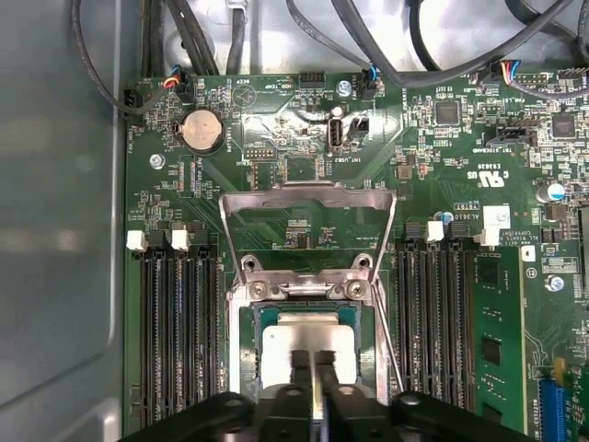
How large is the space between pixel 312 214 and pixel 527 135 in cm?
10.8

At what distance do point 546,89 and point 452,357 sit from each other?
0.142 meters

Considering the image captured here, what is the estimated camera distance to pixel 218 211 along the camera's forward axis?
18.0cm

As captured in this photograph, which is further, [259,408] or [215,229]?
[215,229]

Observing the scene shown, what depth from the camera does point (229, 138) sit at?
184mm

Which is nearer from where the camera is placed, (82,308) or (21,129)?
(21,129)

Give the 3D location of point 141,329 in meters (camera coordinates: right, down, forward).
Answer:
(-0.073, 0.050, 0.176)

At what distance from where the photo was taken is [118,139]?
18.0 centimetres

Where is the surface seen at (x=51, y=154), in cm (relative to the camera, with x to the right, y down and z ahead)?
(-8.8, -2.6, 13.2)

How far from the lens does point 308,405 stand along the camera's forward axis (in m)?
0.100

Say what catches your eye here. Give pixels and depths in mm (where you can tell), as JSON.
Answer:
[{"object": "coin battery", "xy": [203, 132], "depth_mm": 178}, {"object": "small square silver-grey cpu", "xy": [286, 336], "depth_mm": 169}, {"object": "thin grey metal cpu cover", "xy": [304, 192]}]

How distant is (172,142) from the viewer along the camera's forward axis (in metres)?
0.184

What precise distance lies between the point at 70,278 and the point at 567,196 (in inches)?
9.02

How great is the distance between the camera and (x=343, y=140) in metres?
0.172

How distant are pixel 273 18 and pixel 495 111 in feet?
0.420

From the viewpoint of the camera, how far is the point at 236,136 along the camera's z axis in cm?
18.4

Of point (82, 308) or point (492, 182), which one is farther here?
point (492, 182)

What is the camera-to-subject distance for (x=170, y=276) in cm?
17.6
